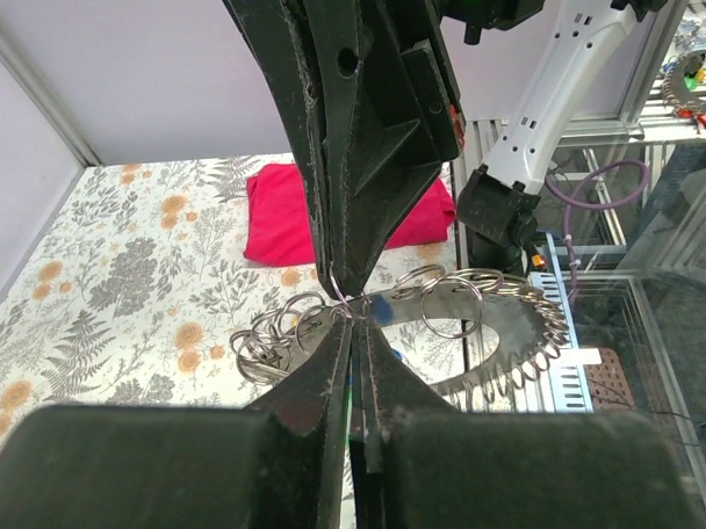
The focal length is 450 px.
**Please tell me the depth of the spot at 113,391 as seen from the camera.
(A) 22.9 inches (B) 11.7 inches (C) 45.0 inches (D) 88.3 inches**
(A) 22.9 inches

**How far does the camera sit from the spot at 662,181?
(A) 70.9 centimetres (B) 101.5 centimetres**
(B) 101.5 centimetres

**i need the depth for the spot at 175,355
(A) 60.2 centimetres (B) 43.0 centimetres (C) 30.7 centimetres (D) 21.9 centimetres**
(A) 60.2 centimetres

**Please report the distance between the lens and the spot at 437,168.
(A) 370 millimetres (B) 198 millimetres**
(B) 198 millimetres

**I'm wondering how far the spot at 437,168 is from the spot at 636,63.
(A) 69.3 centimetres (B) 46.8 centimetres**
(A) 69.3 centimetres

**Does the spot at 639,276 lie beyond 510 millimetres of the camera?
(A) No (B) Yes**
(B) Yes

